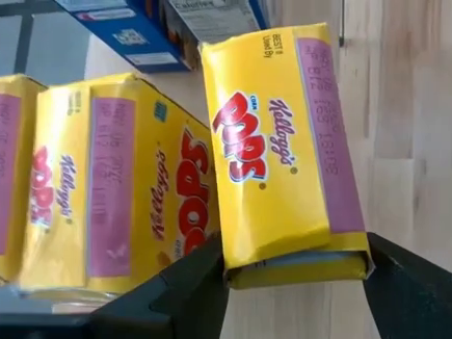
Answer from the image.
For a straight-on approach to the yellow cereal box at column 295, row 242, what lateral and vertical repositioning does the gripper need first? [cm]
Move 0.4 cm to the left and 1.6 cm up.
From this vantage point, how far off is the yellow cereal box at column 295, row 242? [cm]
The camera is 8.1 cm from the yellow cereal box at column 295, row 242.
